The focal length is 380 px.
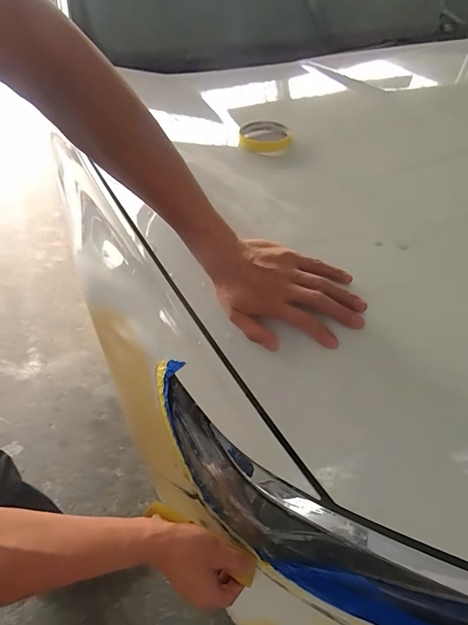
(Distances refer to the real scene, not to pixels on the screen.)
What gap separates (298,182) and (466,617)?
0.578m

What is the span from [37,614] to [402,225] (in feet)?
5.429

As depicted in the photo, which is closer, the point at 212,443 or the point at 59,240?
the point at 212,443

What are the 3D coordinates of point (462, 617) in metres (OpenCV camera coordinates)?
(0.259, 0.345, 0.388)

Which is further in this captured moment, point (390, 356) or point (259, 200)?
point (259, 200)

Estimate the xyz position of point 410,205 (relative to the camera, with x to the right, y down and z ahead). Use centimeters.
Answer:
(65.1, -39.1, 141.2)

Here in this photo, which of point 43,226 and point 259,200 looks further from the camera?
point 43,226

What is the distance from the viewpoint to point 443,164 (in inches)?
52.60

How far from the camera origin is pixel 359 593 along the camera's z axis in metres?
0.395

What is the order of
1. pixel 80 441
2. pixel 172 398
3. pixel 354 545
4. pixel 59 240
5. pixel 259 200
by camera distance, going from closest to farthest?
pixel 354 545, pixel 172 398, pixel 259 200, pixel 80 441, pixel 59 240

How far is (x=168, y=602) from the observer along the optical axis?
87.9 cm

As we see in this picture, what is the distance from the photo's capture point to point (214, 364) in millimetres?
447

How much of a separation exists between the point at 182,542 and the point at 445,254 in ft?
5.219

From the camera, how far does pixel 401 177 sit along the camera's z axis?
134.8 cm

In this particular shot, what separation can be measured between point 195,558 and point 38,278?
1989mm

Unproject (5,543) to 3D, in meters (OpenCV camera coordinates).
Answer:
(-0.188, 0.190, 0.299)

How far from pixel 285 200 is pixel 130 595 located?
3.260ft

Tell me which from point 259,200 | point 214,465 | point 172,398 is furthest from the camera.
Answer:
point 259,200

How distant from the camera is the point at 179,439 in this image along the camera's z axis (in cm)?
45.6

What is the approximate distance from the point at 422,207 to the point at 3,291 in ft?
6.499

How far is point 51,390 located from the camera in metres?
1.436

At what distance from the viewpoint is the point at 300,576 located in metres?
0.403

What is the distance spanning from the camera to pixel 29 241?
91.74 inches
